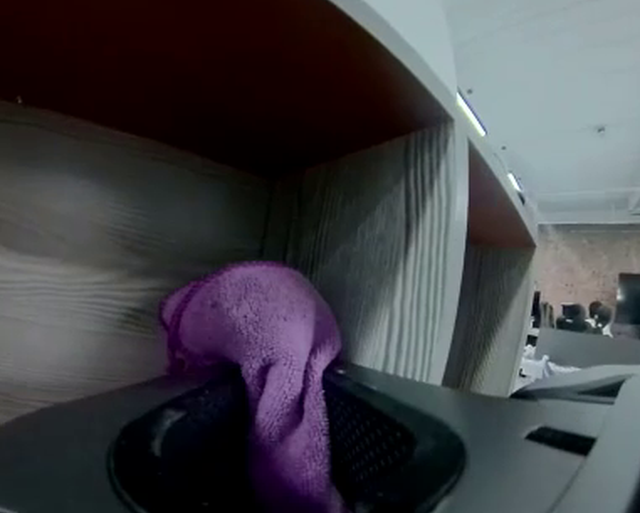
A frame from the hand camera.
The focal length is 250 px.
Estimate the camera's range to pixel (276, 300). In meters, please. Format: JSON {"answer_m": 0.097}
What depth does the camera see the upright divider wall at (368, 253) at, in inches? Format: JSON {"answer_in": 4.1}
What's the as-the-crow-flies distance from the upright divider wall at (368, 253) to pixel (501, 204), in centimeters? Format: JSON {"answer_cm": 11.4}
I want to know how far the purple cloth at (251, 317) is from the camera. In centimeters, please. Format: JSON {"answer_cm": 9.2}
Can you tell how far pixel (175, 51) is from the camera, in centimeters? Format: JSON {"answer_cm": 5.8}
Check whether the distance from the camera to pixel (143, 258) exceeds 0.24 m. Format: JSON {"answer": false}
